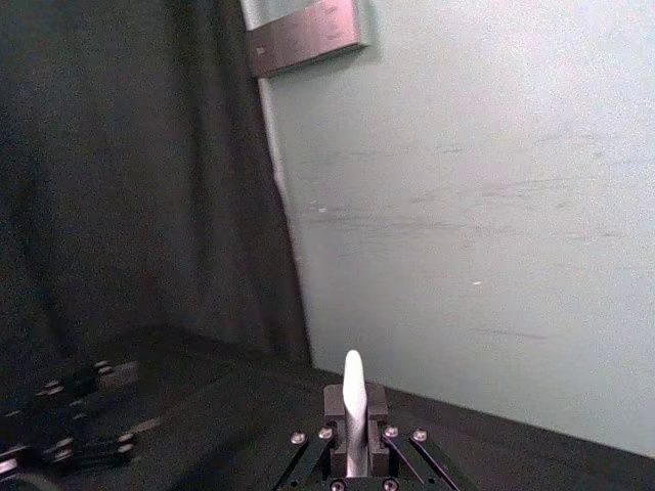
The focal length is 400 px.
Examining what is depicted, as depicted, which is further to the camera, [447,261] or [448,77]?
[447,261]

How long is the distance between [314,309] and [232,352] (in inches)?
13.02

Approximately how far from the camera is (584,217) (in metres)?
0.60

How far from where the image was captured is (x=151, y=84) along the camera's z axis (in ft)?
2.48

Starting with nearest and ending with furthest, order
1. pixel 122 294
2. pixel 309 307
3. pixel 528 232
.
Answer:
pixel 528 232, pixel 122 294, pixel 309 307

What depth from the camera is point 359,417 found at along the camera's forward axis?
145mm

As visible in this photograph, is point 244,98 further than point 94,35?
Yes

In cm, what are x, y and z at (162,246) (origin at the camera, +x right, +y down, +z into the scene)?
(-33.8, 0.0, 82.5)

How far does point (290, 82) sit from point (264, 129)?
11.1 cm

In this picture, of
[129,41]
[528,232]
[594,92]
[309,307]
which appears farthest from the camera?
[309,307]

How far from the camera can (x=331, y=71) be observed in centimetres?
77.1

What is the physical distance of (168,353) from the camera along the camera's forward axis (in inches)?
27.50

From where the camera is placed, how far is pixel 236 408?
0.51 metres

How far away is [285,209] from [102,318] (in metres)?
0.43

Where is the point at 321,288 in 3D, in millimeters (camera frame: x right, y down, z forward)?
(-11, 100, 938)

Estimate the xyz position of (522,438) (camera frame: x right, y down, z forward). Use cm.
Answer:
(18.8, 18.5, 38.3)

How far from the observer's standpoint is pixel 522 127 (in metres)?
0.61

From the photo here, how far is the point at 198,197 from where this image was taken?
84.3cm

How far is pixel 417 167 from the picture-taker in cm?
72.6

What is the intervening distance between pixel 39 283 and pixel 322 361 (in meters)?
0.62

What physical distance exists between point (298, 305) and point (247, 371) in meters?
0.36

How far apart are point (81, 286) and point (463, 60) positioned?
0.77 metres

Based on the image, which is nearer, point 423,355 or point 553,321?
point 553,321
